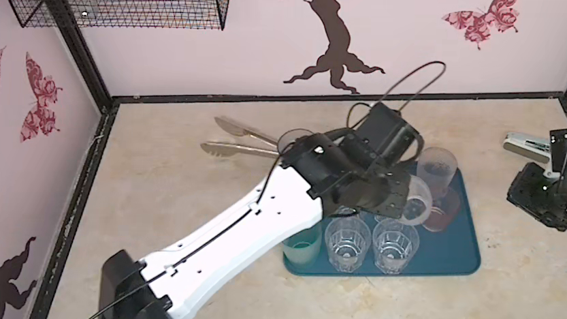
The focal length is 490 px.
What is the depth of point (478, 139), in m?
1.16
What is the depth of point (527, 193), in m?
0.75
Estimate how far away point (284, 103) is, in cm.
123.8
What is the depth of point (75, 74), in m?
1.15
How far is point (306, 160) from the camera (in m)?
0.53
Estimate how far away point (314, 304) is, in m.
0.91
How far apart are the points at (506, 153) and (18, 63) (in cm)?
100.6
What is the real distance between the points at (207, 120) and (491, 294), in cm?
73.1
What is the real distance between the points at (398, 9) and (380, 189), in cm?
59.5
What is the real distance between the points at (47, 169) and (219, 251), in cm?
70.9
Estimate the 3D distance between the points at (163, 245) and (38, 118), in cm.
36.1
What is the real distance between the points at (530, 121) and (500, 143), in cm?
12.1
